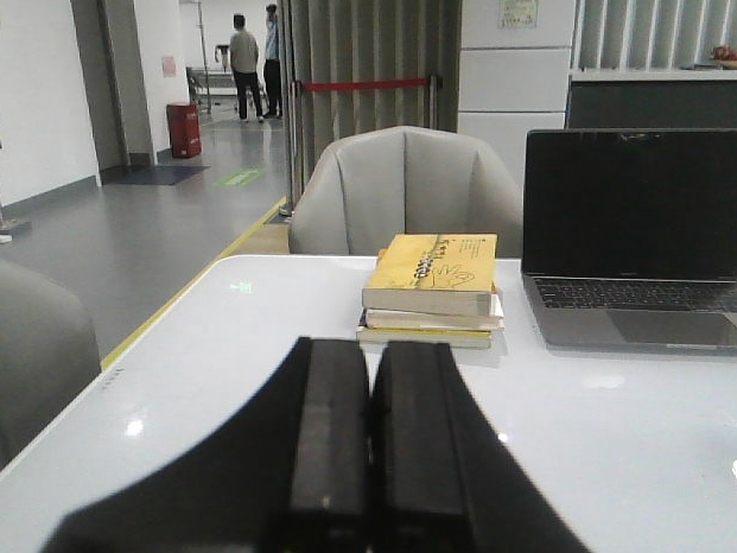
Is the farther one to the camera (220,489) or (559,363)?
(559,363)

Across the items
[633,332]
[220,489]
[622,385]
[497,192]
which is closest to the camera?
[220,489]

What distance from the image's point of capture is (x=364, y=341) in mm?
677

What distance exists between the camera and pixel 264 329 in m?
0.720

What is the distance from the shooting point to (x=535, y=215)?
82.4 centimetres

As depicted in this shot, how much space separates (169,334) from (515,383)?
40.8cm

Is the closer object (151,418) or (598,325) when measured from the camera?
(151,418)

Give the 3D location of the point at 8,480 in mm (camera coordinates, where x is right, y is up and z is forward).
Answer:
(-285, -161, 474)

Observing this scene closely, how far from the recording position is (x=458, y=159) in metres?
1.185

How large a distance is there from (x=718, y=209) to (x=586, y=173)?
0.184 m

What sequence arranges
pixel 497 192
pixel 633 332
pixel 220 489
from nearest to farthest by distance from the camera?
pixel 220 489
pixel 633 332
pixel 497 192

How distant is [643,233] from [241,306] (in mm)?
565

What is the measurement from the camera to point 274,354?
659mm

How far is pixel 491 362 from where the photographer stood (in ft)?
2.071

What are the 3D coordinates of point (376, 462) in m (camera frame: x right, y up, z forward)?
(0.001, -0.026, 0.084)

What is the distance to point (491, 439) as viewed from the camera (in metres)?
0.087

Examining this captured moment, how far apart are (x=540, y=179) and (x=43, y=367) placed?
2.232 feet

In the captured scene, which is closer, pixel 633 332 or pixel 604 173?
pixel 633 332

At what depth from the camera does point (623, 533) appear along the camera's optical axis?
0.410 meters

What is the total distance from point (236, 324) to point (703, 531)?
52.3 centimetres

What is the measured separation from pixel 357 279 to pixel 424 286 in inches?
8.90

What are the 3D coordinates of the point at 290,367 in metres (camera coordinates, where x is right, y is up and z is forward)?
(-0.014, -0.016, 0.104)

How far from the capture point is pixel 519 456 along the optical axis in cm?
48.8
